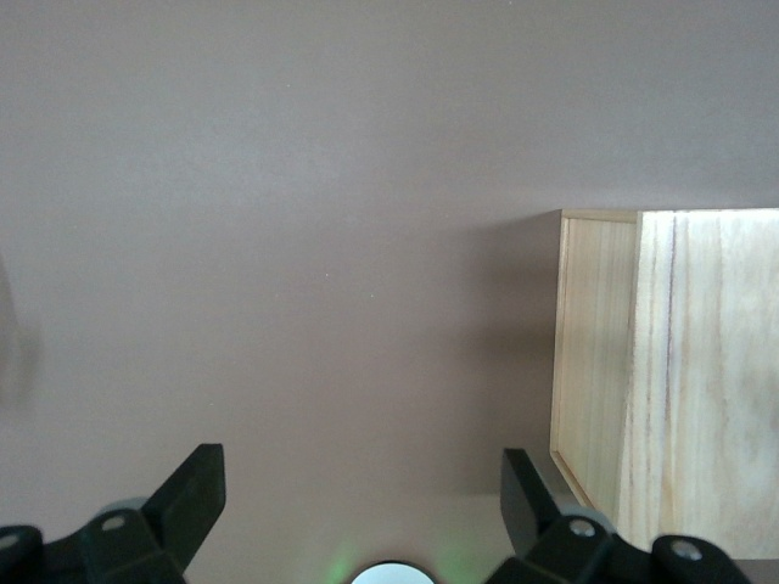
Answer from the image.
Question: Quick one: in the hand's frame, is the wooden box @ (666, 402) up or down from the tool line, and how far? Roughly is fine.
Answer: down by 6 cm

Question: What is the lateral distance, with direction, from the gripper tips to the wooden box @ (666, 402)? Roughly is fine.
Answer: right by 26 cm

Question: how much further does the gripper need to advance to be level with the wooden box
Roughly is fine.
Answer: approx. 27 cm

